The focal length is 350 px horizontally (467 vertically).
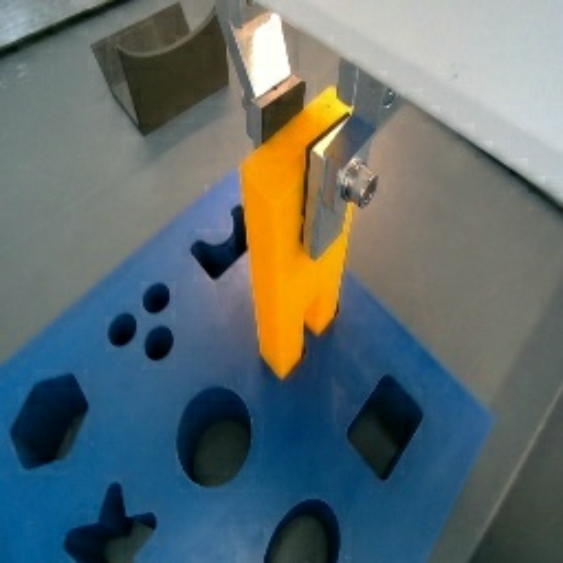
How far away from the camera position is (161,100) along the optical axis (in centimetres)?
37.5

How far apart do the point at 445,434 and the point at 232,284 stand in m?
0.148

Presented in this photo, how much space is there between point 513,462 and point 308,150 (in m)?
0.232

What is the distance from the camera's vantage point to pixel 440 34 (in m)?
0.067

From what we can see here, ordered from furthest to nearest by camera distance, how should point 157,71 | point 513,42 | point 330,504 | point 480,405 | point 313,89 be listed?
point 313,89 → point 157,71 → point 480,405 → point 330,504 → point 513,42

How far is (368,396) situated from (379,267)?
0.433 ft

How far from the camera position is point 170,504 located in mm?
177

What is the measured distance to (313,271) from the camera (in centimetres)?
16.1

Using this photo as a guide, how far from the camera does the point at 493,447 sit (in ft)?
0.797

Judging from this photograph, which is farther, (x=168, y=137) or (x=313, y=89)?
(x=313, y=89)

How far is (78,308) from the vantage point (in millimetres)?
231

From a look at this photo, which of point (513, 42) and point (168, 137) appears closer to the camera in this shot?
point (513, 42)

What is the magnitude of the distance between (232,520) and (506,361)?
0.231m

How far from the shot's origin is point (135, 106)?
1.179 ft

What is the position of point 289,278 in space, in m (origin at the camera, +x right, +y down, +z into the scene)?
(0.006, -0.002, 0.147)

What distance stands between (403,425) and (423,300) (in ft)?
0.323

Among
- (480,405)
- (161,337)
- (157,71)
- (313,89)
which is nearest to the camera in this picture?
(480,405)

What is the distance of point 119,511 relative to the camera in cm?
19.4

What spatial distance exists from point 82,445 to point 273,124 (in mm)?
169

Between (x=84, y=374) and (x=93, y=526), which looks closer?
(x=93, y=526)

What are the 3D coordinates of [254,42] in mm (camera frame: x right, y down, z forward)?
(-7, -61, 116)

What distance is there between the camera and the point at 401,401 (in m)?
0.216

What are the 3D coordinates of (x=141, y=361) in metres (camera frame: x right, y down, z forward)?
(-0.081, 0.035, 0.208)
